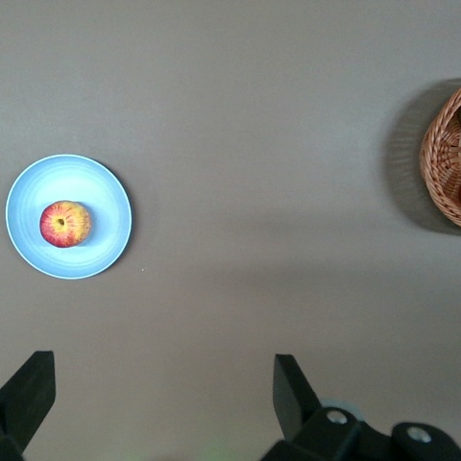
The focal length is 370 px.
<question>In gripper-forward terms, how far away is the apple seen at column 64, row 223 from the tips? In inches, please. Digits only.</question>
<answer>15.4</answer>
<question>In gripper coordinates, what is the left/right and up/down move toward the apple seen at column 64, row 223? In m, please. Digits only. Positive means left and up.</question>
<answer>[0.173, 0.045]</answer>
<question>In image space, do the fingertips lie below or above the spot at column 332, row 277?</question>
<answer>below</answer>
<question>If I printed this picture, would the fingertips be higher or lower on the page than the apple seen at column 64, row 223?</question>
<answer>lower</answer>
